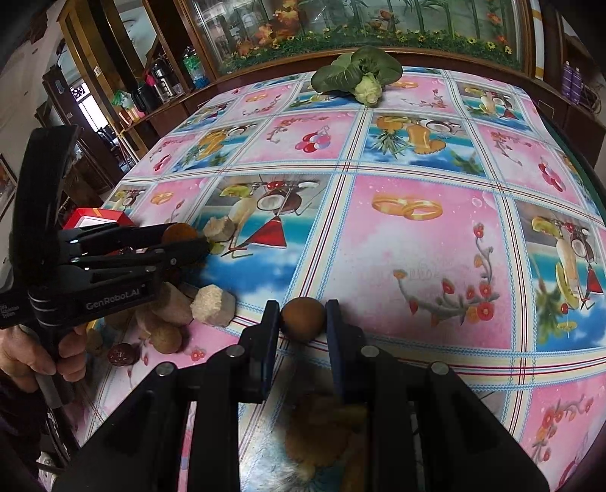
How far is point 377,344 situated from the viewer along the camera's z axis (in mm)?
110

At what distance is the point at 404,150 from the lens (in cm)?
19.6

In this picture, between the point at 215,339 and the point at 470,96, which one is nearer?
the point at 215,339

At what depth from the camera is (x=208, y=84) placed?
1089 mm

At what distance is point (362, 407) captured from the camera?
3.65 inches

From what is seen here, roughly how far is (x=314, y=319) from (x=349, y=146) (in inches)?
7.16

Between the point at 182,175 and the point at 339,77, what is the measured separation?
0.267 m

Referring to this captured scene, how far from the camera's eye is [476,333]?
0.312 ft

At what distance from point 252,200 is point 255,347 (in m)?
0.151

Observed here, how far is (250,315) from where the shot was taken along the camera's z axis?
13.9cm

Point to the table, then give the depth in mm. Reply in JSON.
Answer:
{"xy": [417, 246], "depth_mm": 136}

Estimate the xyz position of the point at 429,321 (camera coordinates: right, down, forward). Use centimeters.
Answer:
(7.0, 3.9, 10.8)

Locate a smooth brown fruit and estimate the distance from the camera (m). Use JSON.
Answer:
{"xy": [303, 319], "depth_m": 0.107}

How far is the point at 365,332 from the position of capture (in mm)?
116

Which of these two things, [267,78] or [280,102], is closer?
[280,102]

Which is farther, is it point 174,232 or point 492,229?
point 174,232

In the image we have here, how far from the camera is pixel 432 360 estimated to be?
0.096 metres

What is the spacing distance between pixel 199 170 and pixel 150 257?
0.192 meters

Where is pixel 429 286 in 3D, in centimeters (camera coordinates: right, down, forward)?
(7.5, 2.2, 12.0)
